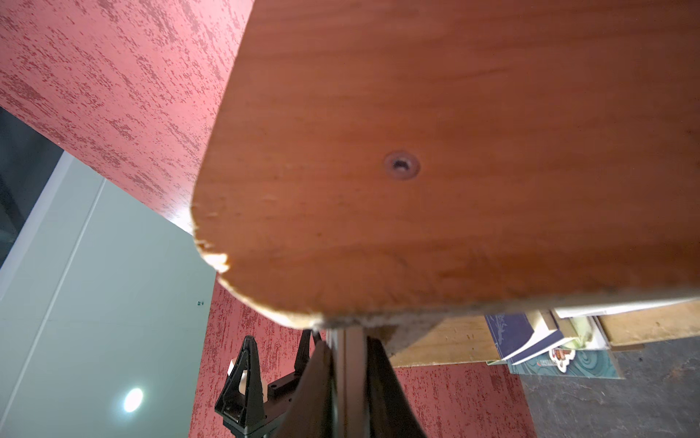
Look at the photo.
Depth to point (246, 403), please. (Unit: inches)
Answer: 10.1 inches.
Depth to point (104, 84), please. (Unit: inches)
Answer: 12.7 inches.
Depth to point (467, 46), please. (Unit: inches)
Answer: 3.5 inches.
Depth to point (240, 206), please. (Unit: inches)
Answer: 2.6 inches.
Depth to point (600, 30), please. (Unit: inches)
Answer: 3.3 inches.
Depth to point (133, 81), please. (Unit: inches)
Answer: 12.6 inches.
